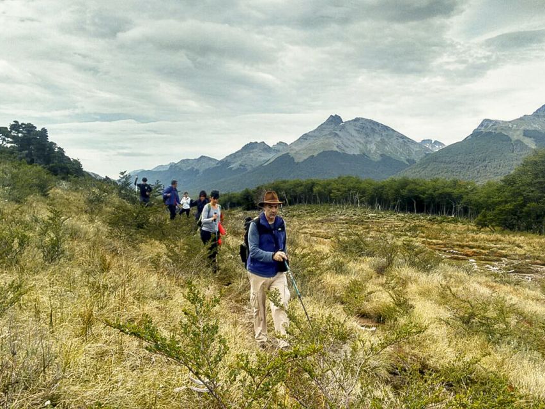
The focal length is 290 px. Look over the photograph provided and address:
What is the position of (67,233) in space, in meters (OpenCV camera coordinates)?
(-4.66, 0.67, 6.61)

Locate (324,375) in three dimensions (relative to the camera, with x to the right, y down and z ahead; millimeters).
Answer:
(492, 1603, 2689)

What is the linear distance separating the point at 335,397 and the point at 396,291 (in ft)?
12.4

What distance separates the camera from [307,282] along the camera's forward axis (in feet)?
20.8

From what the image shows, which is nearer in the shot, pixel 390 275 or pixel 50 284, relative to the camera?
pixel 50 284

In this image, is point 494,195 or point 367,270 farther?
point 494,195

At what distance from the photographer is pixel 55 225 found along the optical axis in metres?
5.11

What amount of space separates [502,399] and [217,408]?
205cm

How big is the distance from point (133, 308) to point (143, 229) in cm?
485

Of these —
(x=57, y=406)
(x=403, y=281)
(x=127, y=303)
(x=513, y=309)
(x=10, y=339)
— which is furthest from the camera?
(x=403, y=281)

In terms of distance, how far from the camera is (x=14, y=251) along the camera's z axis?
4.55 metres

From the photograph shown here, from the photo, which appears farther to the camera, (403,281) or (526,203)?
(526,203)

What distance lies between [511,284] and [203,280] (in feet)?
42.7

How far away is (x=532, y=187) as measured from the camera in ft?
139

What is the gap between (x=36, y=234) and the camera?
5646 mm

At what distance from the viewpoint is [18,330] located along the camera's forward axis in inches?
99.8

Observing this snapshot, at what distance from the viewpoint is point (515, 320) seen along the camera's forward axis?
249 inches

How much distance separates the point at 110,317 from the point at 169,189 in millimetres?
8687

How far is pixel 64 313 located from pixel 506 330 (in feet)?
21.1

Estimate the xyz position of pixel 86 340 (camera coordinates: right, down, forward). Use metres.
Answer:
(-1.78, 1.30, 2.78)

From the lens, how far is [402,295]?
5.30 m

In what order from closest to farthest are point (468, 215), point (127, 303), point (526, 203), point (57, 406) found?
point (57, 406) < point (127, 303) < point (526, 203) < point (468, 215)

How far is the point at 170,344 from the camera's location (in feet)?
6.71
